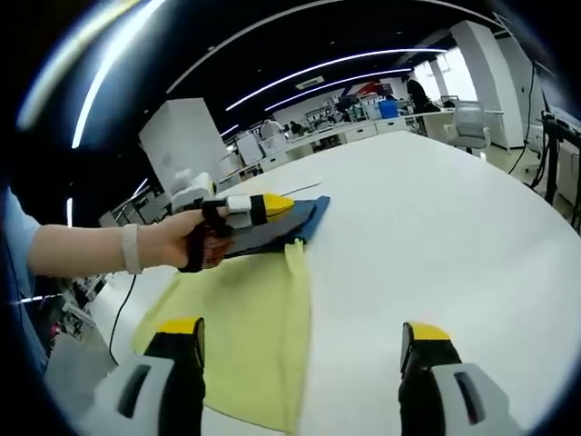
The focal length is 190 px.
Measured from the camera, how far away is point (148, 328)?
23.9 cm

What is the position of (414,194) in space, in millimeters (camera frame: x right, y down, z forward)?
(190, -63, 273)

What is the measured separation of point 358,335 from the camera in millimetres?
135

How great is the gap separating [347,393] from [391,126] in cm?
246.8

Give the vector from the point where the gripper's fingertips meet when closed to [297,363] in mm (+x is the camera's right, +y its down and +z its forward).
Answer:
(-13, 52, 5)

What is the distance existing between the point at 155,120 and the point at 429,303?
3751 millimetres

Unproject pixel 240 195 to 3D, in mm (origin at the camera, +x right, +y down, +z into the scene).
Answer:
(-74, -47, 228)

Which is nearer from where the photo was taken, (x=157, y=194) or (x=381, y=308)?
(x=381, y=308)

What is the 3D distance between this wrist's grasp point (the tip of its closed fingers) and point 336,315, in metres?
0.04

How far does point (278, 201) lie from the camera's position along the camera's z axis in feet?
0.87

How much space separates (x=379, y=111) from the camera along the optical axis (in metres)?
2.02

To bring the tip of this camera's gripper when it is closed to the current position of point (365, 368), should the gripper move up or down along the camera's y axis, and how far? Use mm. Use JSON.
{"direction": "down", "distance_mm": 43}

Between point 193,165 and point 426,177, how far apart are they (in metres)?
3.08

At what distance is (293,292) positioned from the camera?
206mm

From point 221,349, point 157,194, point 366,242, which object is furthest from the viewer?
point 157,194

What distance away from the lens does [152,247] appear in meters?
0.19

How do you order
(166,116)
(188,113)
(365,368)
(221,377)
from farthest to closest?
(188,113) > (166,116) > (221,377) > (365,368)

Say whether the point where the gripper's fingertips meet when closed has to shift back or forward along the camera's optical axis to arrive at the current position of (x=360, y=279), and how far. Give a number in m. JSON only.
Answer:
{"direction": "forward", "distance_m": 0.058}

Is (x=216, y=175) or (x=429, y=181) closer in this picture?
(x=429, y=181)

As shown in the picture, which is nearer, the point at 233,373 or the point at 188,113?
the point at 233,373

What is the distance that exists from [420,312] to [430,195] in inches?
8.16

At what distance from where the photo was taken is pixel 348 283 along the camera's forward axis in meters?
0.19

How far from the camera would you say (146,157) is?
8.249 feet

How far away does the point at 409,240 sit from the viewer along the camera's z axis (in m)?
0.20

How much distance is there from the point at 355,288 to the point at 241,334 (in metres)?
0.13

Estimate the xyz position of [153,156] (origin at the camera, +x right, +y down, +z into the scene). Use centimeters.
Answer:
(-255.1, -134.1, 244.7)

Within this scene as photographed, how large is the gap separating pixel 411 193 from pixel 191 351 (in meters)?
0.34
